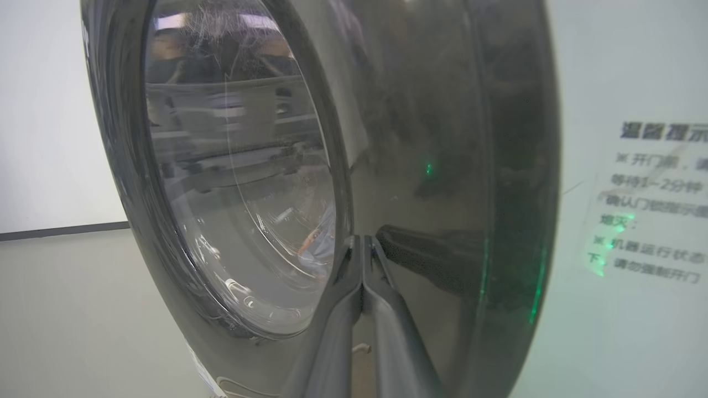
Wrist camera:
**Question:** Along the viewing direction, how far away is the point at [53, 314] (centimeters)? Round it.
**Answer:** Roughly 74 cm from the viewpoint.

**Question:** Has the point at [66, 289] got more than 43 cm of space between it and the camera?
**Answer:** Yes

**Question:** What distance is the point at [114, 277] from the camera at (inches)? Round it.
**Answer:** I'd estimate 36 in.

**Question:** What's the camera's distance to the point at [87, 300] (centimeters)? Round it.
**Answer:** Approximately 80 cm.

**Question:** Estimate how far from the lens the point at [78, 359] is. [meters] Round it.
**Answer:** Its depth is about 0.60 m.

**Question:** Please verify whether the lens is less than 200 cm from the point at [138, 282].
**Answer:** Yes

